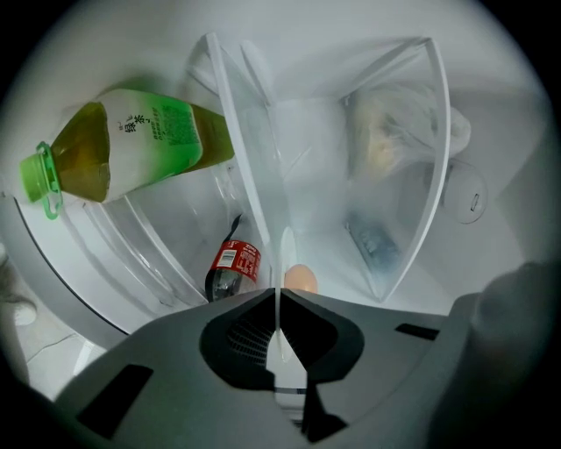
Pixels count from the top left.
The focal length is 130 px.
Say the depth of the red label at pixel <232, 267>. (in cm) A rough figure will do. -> That's 23 centimeters.
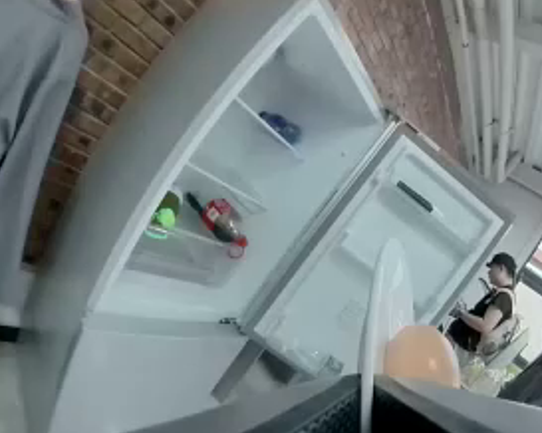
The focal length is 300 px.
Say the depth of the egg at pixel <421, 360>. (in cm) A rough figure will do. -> That's 12 centimeters.
